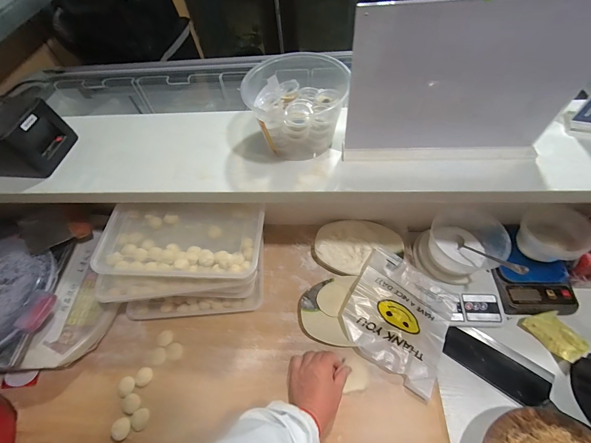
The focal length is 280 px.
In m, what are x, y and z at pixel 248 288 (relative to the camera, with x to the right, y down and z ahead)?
(-0.094, 0.134, 0.557)

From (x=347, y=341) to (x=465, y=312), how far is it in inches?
10.19

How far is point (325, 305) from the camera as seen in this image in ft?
1.948

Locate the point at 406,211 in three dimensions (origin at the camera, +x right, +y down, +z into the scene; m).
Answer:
(0.256, -0.024, 0.643)

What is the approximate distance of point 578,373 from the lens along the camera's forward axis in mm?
524

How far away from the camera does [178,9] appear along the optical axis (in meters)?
1.568

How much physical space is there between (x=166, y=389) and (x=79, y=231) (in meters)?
0.369

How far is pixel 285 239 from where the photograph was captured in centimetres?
69.4

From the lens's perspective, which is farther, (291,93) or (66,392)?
(66,392)

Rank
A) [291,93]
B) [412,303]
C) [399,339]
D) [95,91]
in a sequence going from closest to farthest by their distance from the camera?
[291,93] → [399,339] → [412,303] → [95,91]

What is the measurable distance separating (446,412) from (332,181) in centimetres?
46.9

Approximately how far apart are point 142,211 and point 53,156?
18.1 cm

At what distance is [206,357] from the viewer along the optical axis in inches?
22.08

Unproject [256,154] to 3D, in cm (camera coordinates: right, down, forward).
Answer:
(-7.0, -12.0, 49.6)

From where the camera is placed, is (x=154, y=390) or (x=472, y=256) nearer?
(x=154, y=390)

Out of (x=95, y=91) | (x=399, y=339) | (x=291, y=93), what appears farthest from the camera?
(x=95, y=91)

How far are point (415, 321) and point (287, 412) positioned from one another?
30.2 centimetres

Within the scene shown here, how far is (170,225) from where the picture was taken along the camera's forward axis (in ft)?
1.806

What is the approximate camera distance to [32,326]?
48.3cm

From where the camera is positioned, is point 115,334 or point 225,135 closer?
point 225,135

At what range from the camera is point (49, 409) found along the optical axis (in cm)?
53.7

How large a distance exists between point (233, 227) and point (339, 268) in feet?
0.822

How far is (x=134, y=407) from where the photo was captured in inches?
20.56
